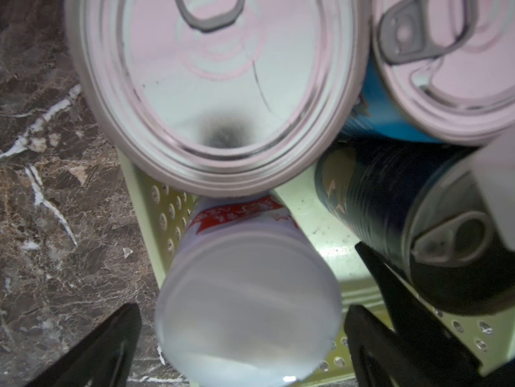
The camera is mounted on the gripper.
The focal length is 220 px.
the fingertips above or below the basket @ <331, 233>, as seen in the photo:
Below.
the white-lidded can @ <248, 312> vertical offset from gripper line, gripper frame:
Up 2.4 centimeters.
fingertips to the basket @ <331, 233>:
13.5 centimeters.
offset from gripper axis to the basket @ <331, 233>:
Right 8.3 centimeters and down 3.3 centimeters.
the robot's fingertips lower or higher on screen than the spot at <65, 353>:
Higher.
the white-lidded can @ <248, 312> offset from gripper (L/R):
Right 0.2 centimeters.
